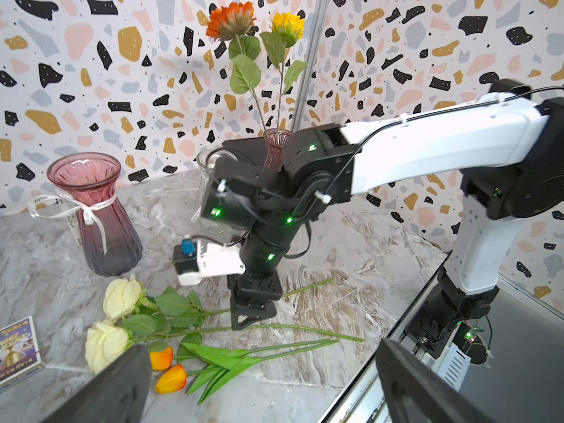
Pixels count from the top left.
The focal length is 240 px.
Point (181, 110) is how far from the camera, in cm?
69.5cm from the camera.
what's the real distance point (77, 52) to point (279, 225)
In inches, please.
Roughly 22.5in in a straight line.
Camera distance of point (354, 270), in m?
Close to 0.613m.
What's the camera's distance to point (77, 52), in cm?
Looks like 47.0cm.
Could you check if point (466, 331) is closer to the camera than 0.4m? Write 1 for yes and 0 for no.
0
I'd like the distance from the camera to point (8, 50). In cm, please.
About 40.2cm from the camera.
